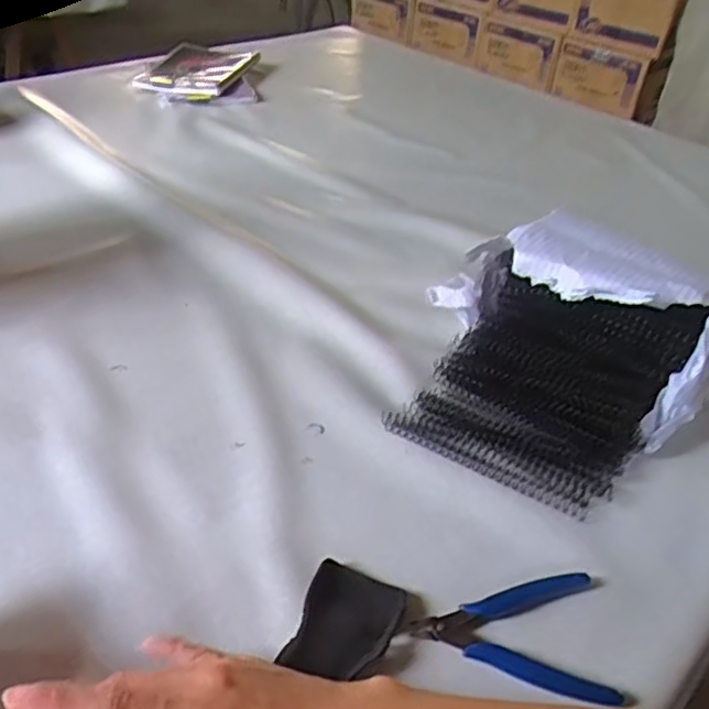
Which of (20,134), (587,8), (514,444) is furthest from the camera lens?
(587,8)

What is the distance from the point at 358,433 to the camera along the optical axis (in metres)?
0.537

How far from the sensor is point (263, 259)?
2.390 ft

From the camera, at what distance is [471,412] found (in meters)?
0.560

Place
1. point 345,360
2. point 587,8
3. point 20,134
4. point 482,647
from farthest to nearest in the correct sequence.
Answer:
point 587,8 > point 20,134 > point 345,360 > point 482,647

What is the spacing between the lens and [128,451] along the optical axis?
517 mm

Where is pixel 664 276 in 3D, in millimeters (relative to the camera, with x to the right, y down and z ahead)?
(244, -61, 522)

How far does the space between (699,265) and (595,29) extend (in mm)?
1024

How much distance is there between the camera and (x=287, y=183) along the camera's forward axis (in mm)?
871

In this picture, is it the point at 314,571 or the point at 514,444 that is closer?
the point at 314,571

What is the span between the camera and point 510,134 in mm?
1030

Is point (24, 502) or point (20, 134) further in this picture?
point (20, 134)

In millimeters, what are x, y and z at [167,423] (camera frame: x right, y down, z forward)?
(-154, 57, 545)

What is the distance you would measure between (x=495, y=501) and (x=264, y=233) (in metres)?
0.457

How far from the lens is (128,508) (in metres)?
0.476

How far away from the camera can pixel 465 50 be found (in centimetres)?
197.7

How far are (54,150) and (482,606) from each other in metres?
0.778

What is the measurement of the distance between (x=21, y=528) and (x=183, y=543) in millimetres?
115

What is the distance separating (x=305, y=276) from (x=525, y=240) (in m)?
0.254

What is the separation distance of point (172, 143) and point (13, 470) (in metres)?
0.622

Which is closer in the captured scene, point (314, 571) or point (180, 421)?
point (314, 571)

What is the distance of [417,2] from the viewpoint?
1.992m

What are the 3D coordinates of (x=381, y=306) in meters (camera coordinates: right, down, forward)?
(0.029, -0.051, 0.702)
